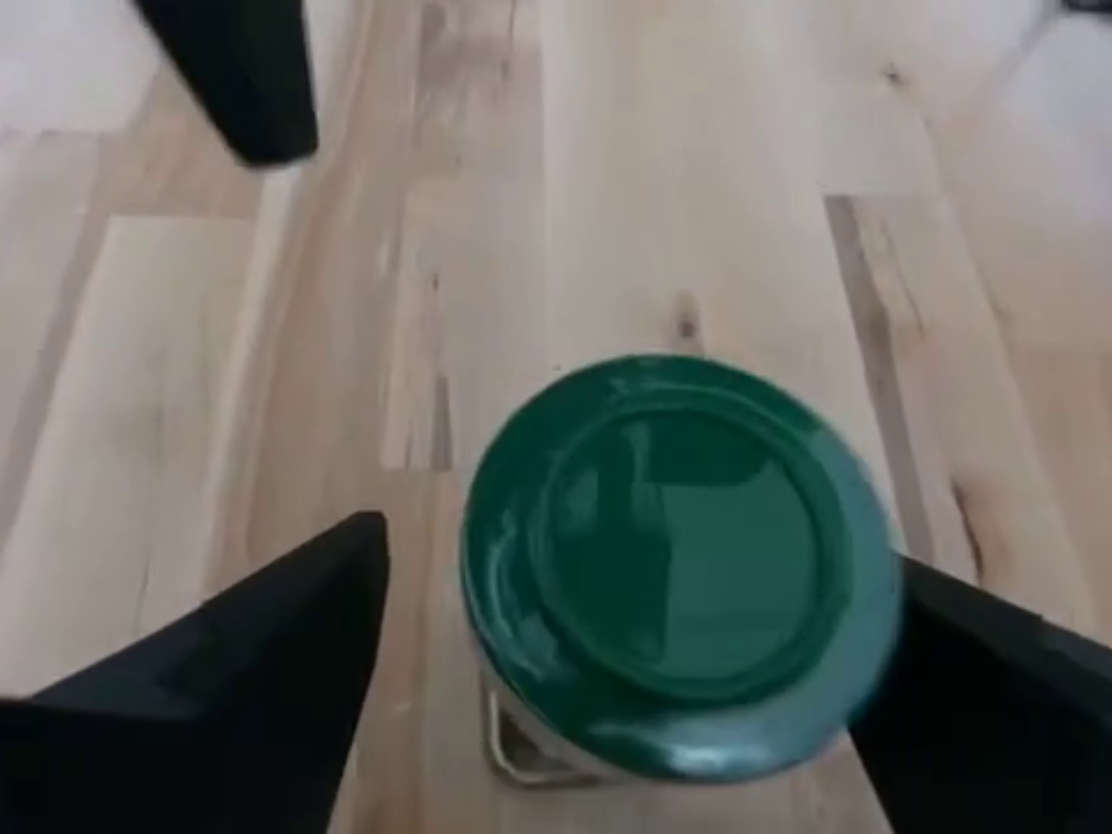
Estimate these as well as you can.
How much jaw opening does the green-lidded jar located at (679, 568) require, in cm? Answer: 4.3 centimeters
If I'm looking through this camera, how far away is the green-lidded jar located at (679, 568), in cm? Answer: 7.3 centimeters
